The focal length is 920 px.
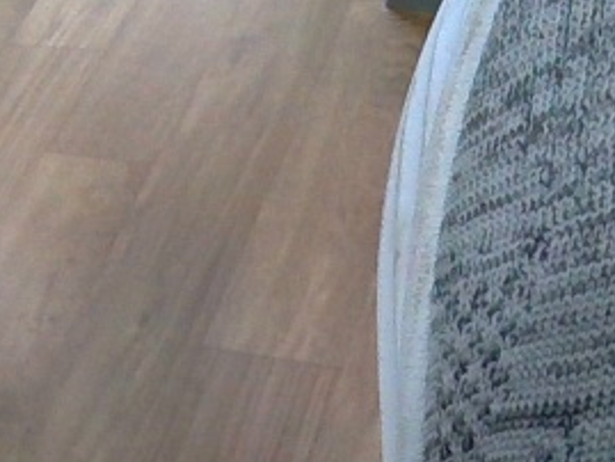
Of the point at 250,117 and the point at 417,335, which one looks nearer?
the point at 417,335

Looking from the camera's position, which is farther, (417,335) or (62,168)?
(62,168)

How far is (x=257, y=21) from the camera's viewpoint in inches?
34.70

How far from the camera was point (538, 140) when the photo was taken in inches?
3.90

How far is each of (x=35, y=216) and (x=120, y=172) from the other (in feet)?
0.26

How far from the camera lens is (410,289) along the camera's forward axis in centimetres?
12.0

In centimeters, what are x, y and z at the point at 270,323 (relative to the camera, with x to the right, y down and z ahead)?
(-2.6, 6.7, 65.7)

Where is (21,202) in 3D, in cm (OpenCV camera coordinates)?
(-23.8, -2.1, 79.5)

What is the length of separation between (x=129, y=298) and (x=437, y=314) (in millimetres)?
616

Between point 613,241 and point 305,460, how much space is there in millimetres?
521

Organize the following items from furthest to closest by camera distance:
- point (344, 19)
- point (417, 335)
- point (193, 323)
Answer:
point (344, 19)
point (193, 323)
point (417, 335)

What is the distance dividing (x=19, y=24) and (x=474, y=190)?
92.2cm

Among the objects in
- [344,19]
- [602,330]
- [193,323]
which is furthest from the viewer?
[344,19]

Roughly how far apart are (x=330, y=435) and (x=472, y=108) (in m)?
0.50

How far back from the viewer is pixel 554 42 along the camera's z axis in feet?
0.34

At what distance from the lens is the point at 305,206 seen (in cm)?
72.0

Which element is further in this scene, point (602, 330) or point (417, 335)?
point (417, 335)

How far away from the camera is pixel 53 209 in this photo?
78.2 centimetres

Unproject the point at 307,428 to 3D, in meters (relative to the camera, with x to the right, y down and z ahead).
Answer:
(0.000, 0.131, 0.595)

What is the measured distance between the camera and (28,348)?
2.281 ft

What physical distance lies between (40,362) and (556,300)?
25.35 inches

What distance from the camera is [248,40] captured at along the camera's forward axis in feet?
2.84

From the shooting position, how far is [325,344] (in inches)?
24.97
